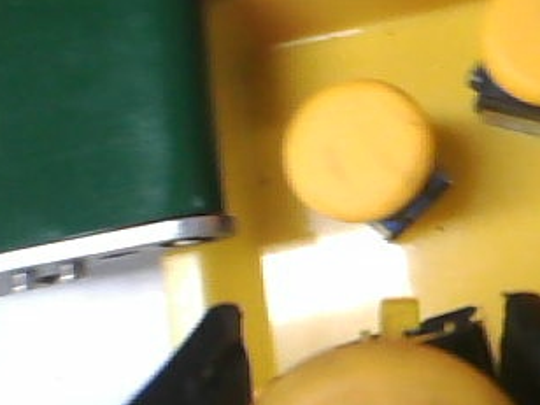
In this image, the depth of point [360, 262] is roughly 11 in.
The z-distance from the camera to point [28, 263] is 10 in.
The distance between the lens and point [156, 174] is 9 in.
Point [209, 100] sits 10 in from the camera.
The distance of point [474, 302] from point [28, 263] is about 5 in.
